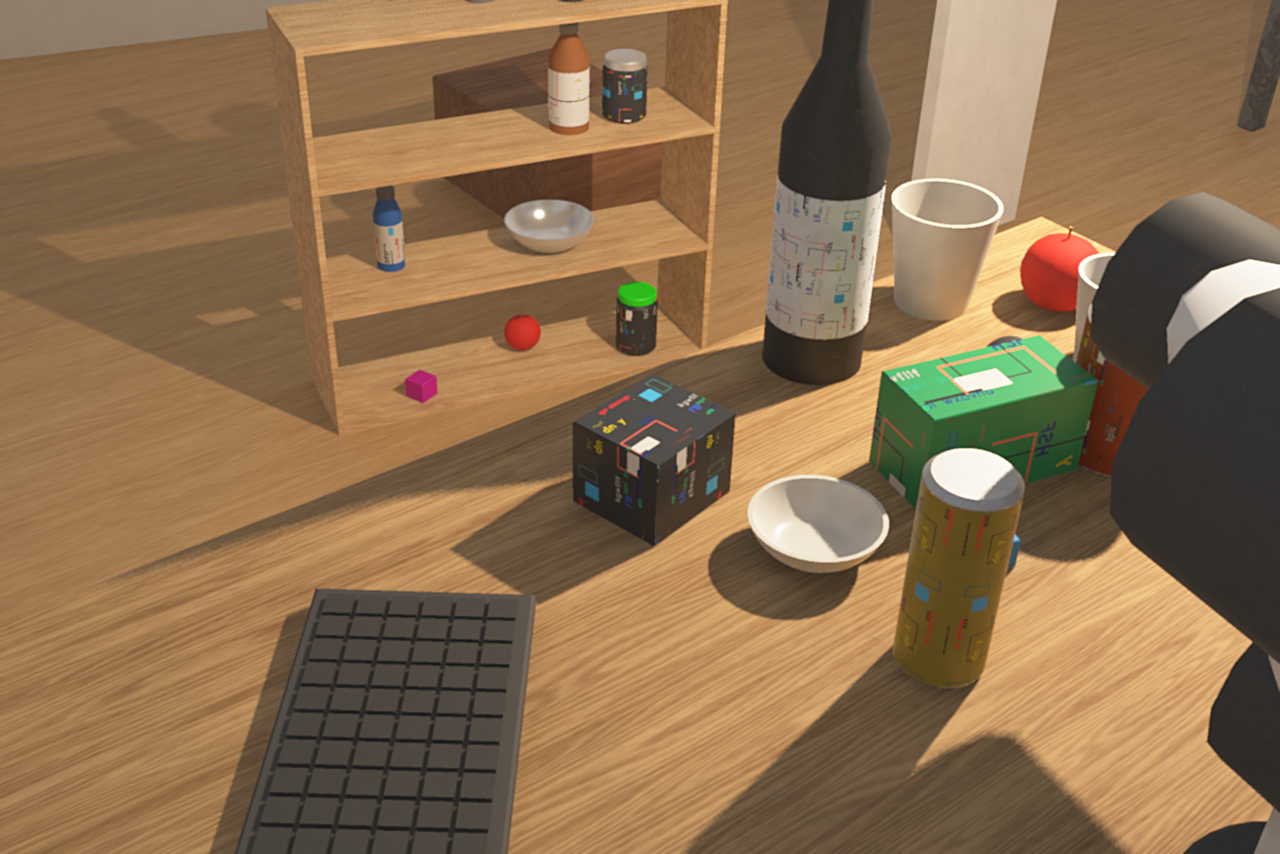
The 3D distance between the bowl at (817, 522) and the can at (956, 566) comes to 7.0 inches.
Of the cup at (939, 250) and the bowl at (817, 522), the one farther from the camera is the cup.
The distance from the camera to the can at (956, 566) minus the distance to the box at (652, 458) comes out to -4.7 inches.
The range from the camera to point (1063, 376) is 37.3 inches.
